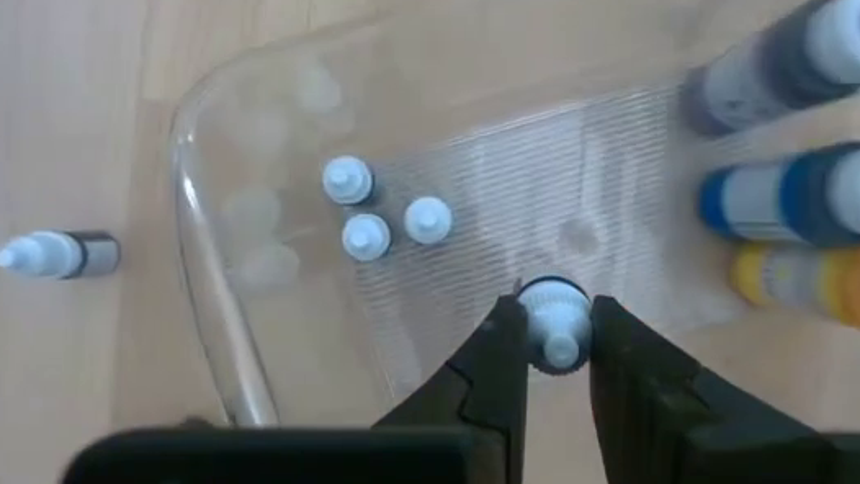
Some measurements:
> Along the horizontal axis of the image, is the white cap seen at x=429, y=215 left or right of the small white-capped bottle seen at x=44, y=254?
Right.
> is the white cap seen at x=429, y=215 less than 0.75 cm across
No.
